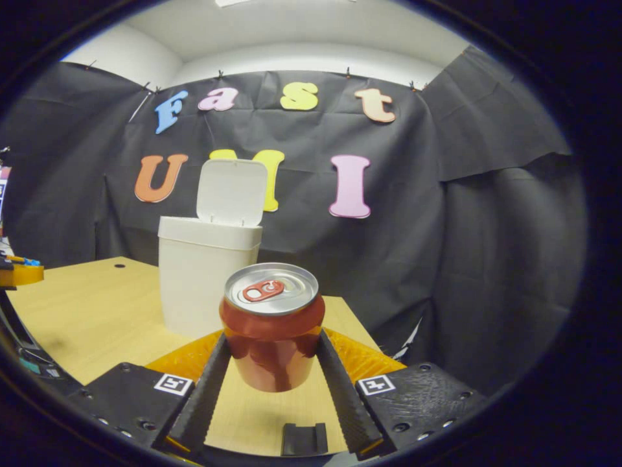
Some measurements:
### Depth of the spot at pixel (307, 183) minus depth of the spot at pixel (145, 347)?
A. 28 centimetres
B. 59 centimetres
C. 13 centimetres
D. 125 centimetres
B

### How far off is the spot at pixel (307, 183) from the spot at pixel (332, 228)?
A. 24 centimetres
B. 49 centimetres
A

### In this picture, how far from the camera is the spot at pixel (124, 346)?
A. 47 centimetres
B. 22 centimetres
B

